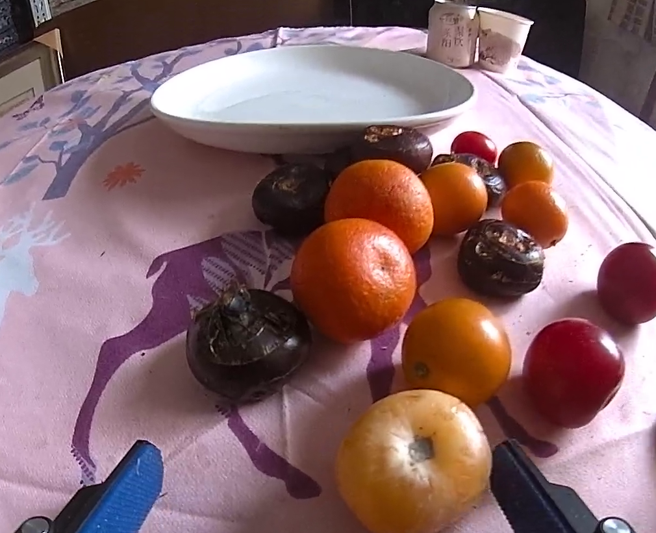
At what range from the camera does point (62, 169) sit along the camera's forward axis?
10.93 inches

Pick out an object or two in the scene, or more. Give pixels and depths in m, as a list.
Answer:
- can (454, 32): 0.428 m
- paper cup (504, 38): 0.420 m
- empty white oval plate (311, 95): 0.343 m
- pale yellow fruit (413, 462): 0.088 m

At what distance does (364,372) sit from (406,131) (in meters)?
0.123

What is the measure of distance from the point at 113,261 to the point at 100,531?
15.6 centimetres

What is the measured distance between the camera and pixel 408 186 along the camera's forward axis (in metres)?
0.160

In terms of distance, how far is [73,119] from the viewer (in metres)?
0.373

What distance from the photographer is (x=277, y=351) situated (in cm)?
12.6

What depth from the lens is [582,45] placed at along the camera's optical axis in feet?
3.907

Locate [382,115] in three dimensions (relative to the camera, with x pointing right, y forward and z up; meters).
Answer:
(0.043, 0.305, 0.123)

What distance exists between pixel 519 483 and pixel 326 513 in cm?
5.9

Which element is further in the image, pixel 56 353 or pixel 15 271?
pixel 15 271

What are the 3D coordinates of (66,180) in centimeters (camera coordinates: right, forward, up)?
(-20.4, 26.3, 7.7)

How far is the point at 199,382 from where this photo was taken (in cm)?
13.0

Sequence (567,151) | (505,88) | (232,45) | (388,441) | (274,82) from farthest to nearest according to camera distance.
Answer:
1. (232,45)
2. (505,88)
3. (274,82)
4. (567,151)
5. (388,441)

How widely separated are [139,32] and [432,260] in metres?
1.200

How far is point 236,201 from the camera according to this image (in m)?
0.224

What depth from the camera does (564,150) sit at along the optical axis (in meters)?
0.291

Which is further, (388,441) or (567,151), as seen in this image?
(567,151)
